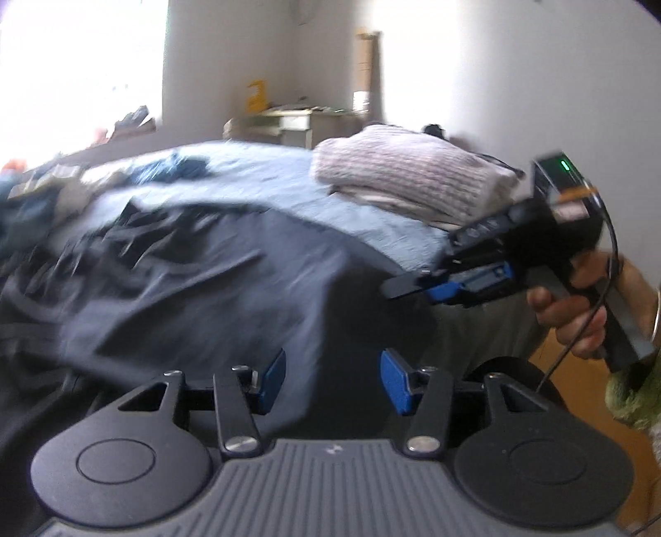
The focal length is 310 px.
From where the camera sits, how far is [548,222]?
16.4cm

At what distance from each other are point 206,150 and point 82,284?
1.20 m

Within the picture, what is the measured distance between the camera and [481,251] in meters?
0.19

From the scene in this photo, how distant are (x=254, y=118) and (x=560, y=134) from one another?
2048mm

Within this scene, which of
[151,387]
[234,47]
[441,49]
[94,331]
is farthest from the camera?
[234,47]

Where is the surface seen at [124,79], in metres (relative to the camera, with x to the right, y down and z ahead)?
(-1.832, -1.773, 1.772)

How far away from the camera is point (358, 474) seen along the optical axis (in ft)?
0.17

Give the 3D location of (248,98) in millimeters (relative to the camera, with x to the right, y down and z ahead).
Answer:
(-664, -1418, 2016)

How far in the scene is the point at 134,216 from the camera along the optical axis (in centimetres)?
40.1

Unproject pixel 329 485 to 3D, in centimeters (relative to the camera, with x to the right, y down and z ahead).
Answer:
(-0.1, 3.9, 4.9)

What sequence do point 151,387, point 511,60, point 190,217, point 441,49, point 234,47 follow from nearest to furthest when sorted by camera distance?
point 151,387
point 190,217
point 511,60
point 441,49
point 234,47

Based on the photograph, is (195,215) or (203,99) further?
(203,99)

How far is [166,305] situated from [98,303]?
0.08 meters

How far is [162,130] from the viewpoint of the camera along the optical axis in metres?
1.79

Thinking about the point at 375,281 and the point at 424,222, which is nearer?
the point at 375,281

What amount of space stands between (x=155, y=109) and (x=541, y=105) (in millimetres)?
2551

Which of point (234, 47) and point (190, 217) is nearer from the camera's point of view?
point (190, 217)

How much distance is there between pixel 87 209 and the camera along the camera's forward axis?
0.55 meters

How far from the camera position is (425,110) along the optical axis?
5.230ft

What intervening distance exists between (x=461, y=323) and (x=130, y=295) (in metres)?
0.31

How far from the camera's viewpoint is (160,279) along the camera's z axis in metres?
0.25

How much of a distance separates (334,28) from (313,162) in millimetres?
2076

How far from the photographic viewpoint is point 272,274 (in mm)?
276
